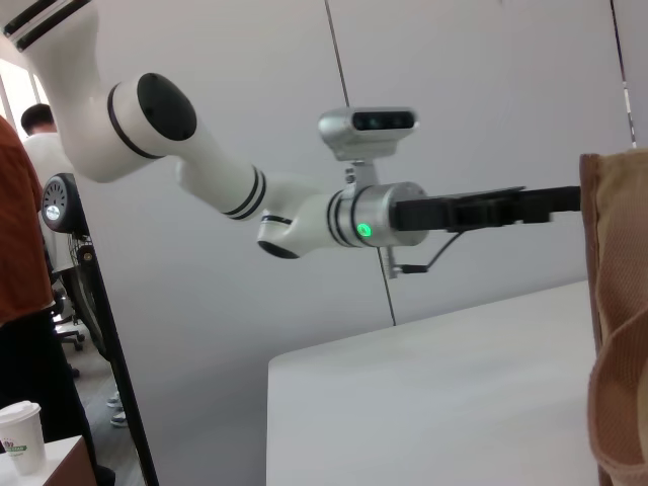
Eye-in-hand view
[request] Of the surface at 452,98 and the paper cup seen at 20,430, which lies nearer to the camera?
[reply] The closer one is the surface at 452,98.
[request] Find the distance between the surface at 452,251 and the camera.
[reply] Roughly 0.911 metres.
[request] What's the front-to-back distance from the surface at 540,415 to the surface at 413,319, relative to the camera?
[reply] 0.373 metres more distance.
